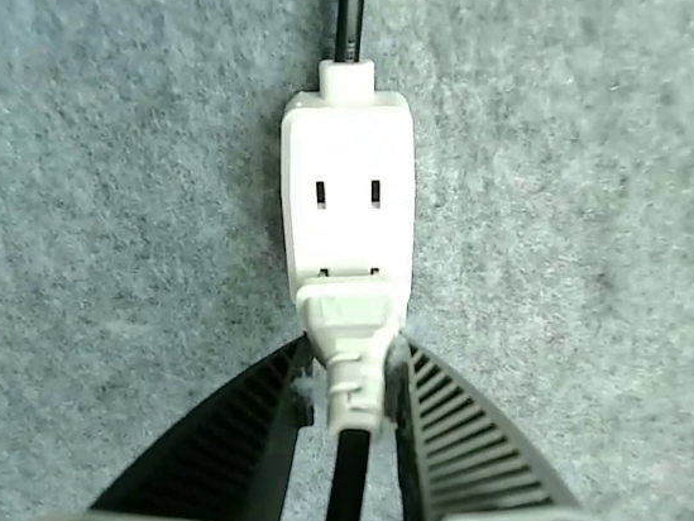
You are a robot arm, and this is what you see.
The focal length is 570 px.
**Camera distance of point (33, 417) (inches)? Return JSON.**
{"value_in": 7.7}

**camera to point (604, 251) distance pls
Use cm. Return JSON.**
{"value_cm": 14.4}

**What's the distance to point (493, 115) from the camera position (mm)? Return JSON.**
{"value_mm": 133}

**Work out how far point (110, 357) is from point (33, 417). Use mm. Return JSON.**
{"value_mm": 45}

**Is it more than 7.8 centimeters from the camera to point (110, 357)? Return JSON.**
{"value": true}

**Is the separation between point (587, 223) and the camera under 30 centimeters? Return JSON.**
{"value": true}

